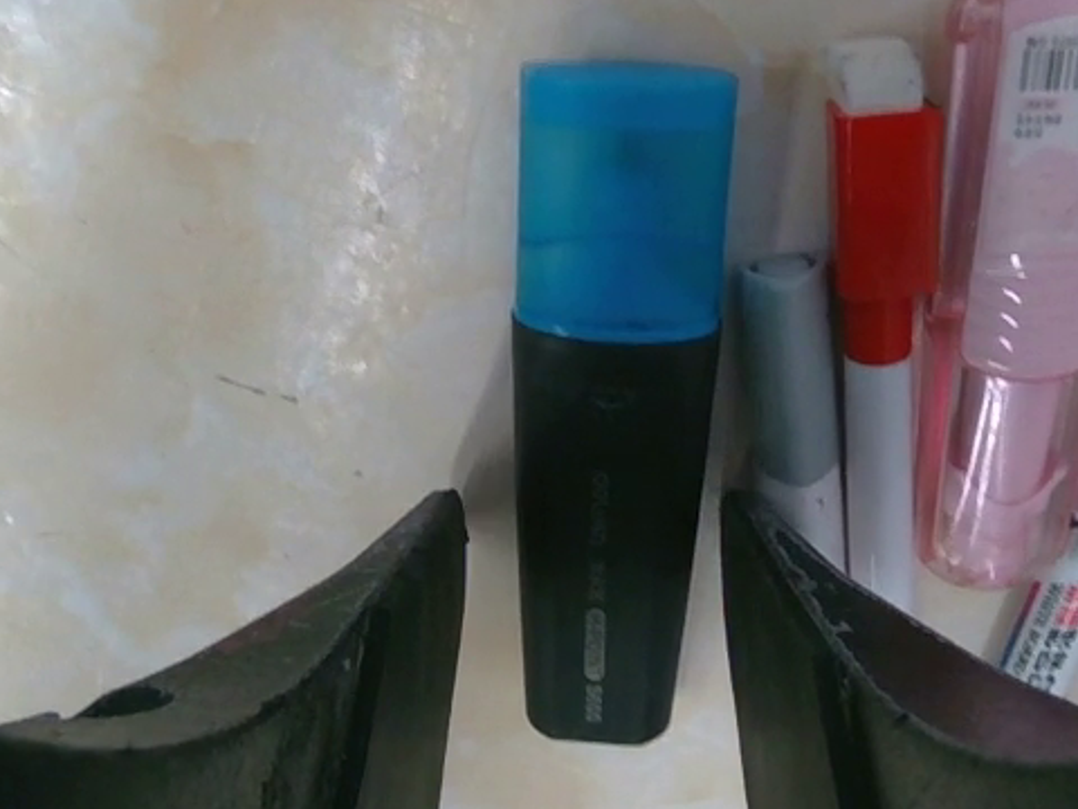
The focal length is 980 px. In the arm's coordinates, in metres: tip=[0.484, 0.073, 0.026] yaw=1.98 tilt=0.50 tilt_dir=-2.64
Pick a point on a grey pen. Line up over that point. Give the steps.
Grey pen: pixel (784, 365)
Where the gripper would land: (594, 504)
Offset right in the image: about 0.026 m
Offset up in the image: about 0.027 m
Image right, in the arm's axes = (cos(yaw), sin(yaw)) = (cos(1.98), sin(1.98)) = (-0.398, 0.917)
Image up, in the arm's axes = (-sin(yaw), cos(yaw)) = (-0.917, -0.398)
Move = offset right * image right + offset up * image up = 0.026 * (-0.398, 0.917) + 0.027 * (-0.917, -0.398) = (-0.035, 0.013) m
New position = tip + move = (0.484, 0.073) + (-0.035, 0.013) = (0.449, 0.086) m
Length of the move = sqrt((-0.035)^2 + 0.013^2) = 0.037 m
Lined up before moving (within 0.02 m)? 0.037 >= 0.02, so no
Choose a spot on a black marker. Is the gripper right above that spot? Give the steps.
Black marker: pixel (616, 497)
Where the gripper would land: (594, 504)
Offset right in the image: about 0.004 m
Offset up in the image: about 0.009 m
Image right, in the arm's axes = (cos(yaw), sin(yaw)) = (cos(1.98), sin(1.98)) = (-0.398, 0.917)
Image up, in the arm's axes = (-sin(yaw), cos(yaw)) = (-0.917, -0.398)
Move = offset right * image right + offset up * image up = 0.004 * (-0.398, 0.917) + 0.009 * (-0.917, -0.398) = (-0.010, 0.000) m
New position = tip + move = (0.484, 0.073) + (-0.010, 0.000) = (0.474, 0.073) m
Length of the move = sqrt((-0.010)^2 + 0.000^2) = 0.010 m
Lined up (within 0.02 m)? 0.010 < 0.02, so yes
